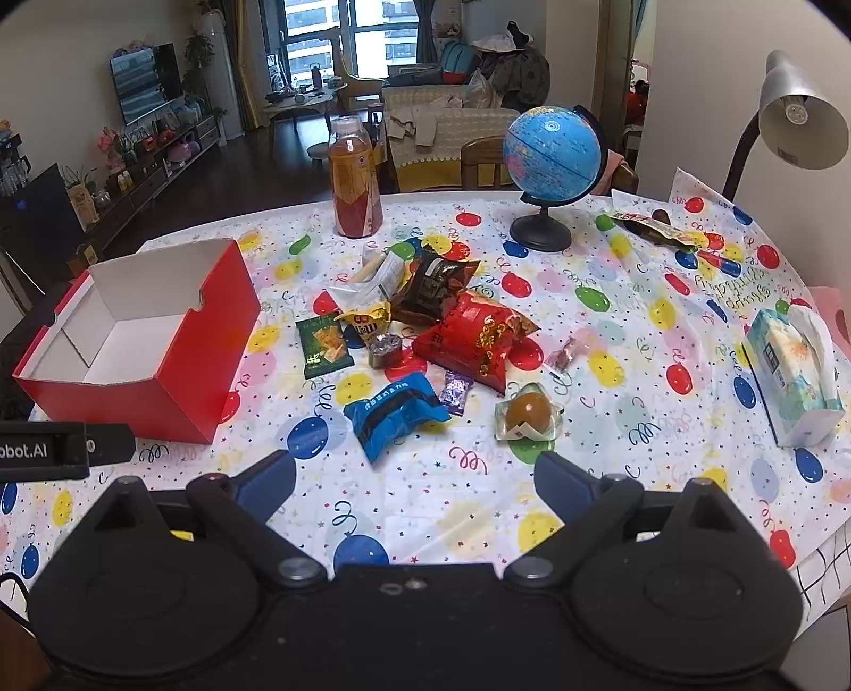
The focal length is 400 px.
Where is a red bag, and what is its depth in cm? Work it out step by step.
Pixel: (471, 338)
Edge pixels: (458, 374), (490, 300)
Size in pixels = √((490 - 458)² + (374 - 300)²) = 81 px
Real size ≈ 7.8 cm
Distance = focal length × real size / size in pixels = 400 × 7.8 / 81 = 38.5 cm
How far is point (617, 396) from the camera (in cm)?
36.6
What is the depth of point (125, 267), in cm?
42.4
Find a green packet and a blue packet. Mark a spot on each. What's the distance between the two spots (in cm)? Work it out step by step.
Green packet: pixel (323, 346), depth ≈ 41.6 cm
Blue packet: pixel (397, 418), depth ≈ 33.0 cm
Difference across the image ≈ 10.5 cm
Depth difference = 41.6 - 33.0 = 8.6 cm
Total distance = √(difference across the image² + depth difference²) = √(10.5² + 8.6²) = 13.6 cm
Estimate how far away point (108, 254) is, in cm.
206.5
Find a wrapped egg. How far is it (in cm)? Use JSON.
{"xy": [527, 415], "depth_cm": 33.5}
